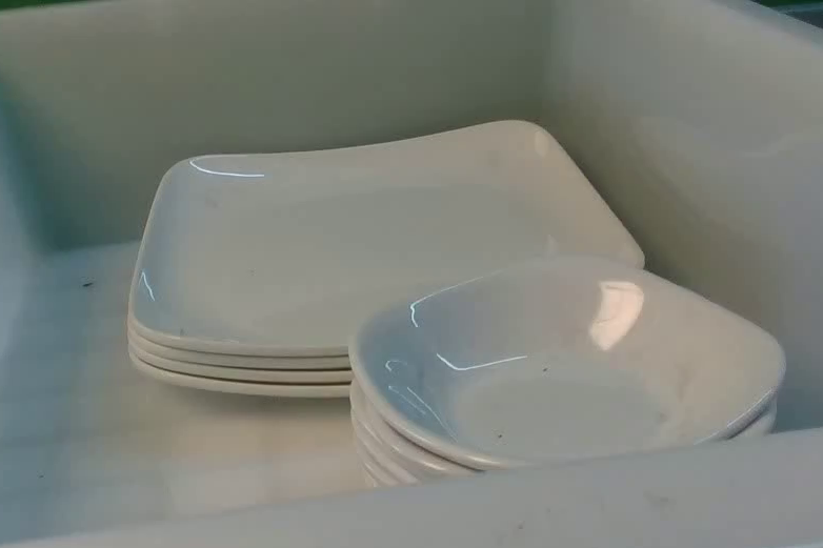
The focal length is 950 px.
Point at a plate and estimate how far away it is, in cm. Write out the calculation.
Position in the image: (304, 237)
Opposite edges: (135, 272), (615, 215)
Size in the image = sqrt((615 - 135)**2 + (272 - 215)**2) = 483 px
Physical size ~ 22.7 cm
Depth = focal length * physical size / size in the image = 950 * 22.7 / 483 = 44.6 cm
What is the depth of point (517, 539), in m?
0.15
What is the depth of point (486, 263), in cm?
45.4
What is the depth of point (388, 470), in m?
0.29
